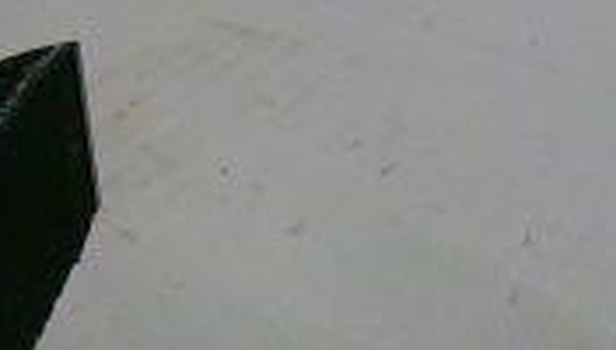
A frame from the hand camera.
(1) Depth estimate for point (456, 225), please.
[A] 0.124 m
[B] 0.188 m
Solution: B
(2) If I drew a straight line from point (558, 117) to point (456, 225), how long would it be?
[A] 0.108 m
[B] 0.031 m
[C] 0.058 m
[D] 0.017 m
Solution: C
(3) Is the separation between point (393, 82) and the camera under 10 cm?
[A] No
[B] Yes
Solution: A
